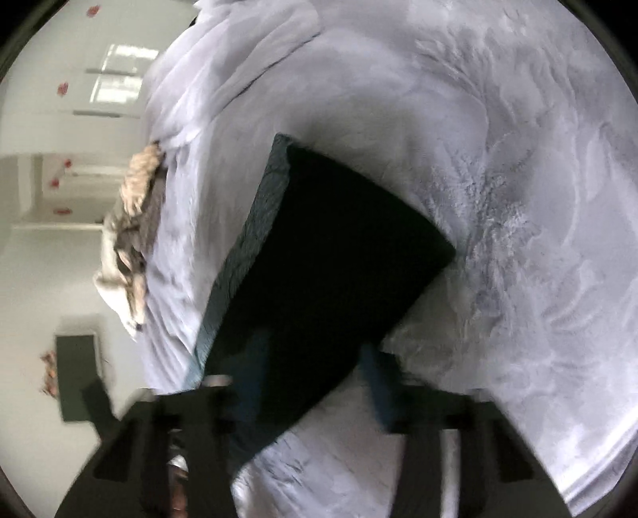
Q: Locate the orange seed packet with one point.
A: not in frame
Q: please estimate depth for the pants located at (319,259)
A: 14.4cm
